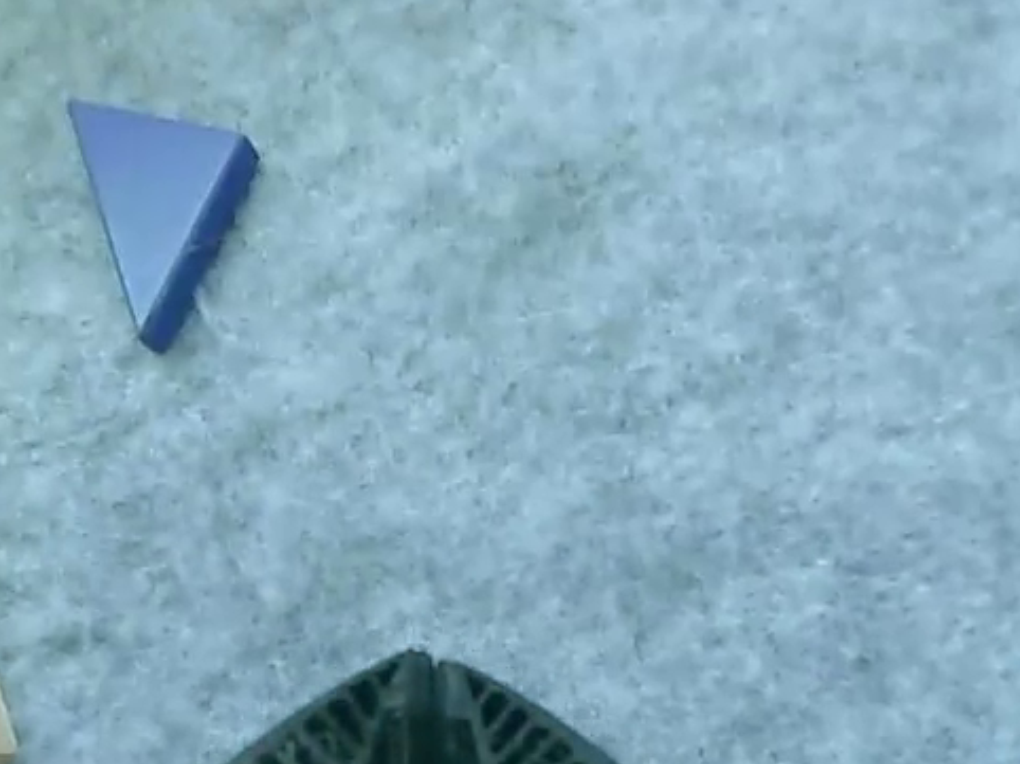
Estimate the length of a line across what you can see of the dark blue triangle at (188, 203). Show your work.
Real size ≈ 3.1 cm
Endpoints: (104, 230), (251, 184)
Size in the image = √((251 − 104)² + (230 − 184)²) = 154 px
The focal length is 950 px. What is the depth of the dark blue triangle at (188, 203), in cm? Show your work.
Depth = focal length × real size ÷ size in the image = 950 × 3.1 ÷ 154 = 19.1 cm
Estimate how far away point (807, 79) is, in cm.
17.5
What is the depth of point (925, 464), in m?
0.149
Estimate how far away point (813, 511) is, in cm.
15.1
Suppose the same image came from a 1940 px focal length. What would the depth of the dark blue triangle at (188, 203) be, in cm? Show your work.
Depth = focal length × real size ÷ size in the image = 1940 × 3.1 ÷ 154 = 39.1 cm
